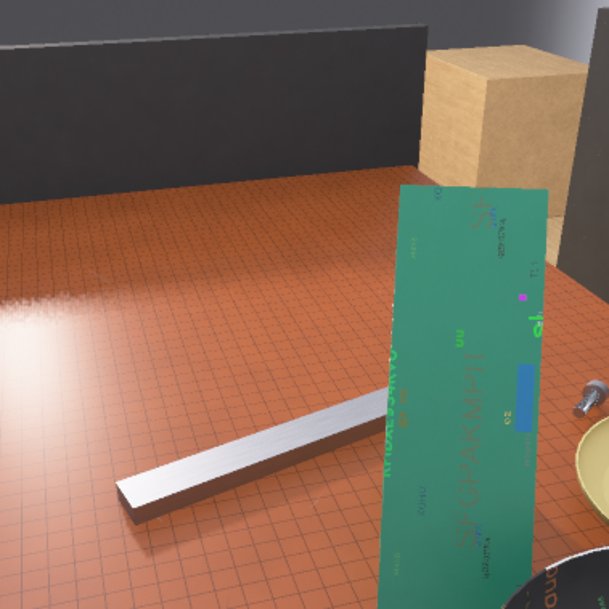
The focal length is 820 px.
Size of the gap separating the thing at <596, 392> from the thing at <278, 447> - 58mm
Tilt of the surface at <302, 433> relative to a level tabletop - 0 degrees
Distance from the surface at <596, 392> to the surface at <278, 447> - 210mm
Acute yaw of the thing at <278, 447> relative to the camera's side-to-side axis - 32 degrees
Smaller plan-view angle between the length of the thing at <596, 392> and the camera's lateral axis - 52 degrees
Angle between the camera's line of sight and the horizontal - 26 degrees
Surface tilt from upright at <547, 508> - 90 degrees
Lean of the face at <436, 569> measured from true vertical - 33 degrees
